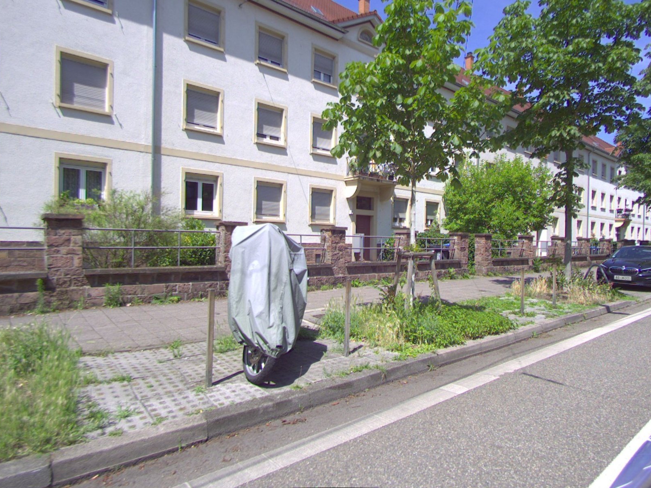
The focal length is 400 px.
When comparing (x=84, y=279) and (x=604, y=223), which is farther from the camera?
(x=604, y=223)

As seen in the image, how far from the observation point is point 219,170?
14.9 meters

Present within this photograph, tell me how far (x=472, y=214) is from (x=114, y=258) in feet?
56.3

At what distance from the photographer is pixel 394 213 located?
21078 millimetres

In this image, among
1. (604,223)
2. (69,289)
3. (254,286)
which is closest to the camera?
(254,286)

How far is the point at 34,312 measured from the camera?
259 inches

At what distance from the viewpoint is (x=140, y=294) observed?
7.62 m

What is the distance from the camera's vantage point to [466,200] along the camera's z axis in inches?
864

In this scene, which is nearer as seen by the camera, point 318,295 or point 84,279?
point 84,279

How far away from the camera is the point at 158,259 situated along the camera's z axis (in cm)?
845

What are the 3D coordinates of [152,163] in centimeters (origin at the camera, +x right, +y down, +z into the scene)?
(-566, -255, 1336)

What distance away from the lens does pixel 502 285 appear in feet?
39.4

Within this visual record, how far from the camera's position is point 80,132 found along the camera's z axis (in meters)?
12.2

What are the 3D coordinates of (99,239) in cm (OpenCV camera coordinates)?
(-429, -8, 777)

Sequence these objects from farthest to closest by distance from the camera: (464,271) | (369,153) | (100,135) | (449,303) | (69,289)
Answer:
(464,271), (100,135), (449,303), (69,289), (369,153)

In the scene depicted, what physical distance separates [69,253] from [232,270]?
176 inches

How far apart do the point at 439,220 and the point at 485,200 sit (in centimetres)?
280

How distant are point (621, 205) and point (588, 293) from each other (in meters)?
44.5

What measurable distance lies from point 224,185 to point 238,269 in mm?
11513

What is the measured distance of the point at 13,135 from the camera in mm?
11234

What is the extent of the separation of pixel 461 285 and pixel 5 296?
412 inches

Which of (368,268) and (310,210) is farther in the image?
(310,210)

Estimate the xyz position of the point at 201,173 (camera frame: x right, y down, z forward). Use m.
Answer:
(-4.42, -2.45, 14.54)
